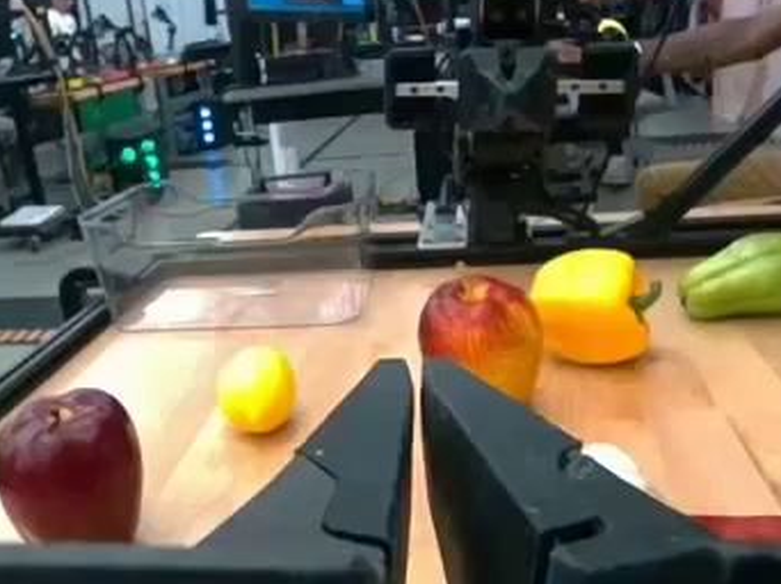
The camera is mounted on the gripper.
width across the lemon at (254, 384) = 4.8 cm.
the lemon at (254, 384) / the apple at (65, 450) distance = 14.2 cm.
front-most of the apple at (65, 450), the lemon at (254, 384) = The apple.
